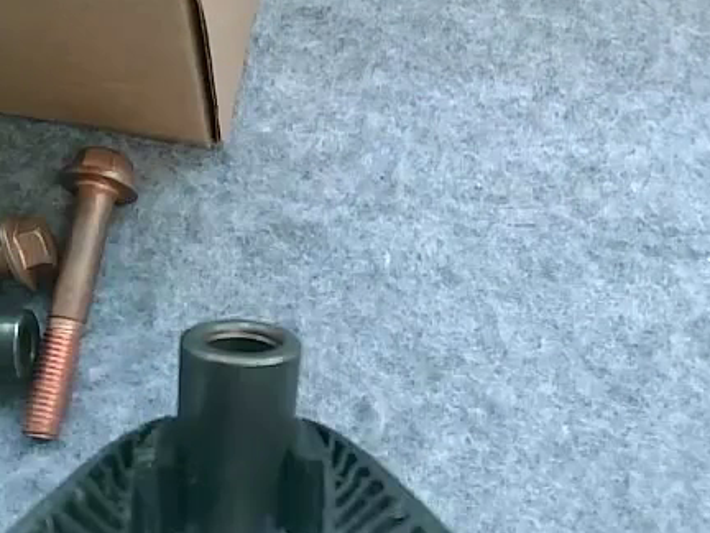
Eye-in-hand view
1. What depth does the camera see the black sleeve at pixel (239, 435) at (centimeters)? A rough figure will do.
11
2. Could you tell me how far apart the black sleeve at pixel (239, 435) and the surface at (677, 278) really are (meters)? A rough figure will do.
0.14
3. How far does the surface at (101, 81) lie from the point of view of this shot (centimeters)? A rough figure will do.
18
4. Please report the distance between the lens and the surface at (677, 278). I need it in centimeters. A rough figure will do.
20
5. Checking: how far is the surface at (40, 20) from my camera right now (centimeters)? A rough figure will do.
16
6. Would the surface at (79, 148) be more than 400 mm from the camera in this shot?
No
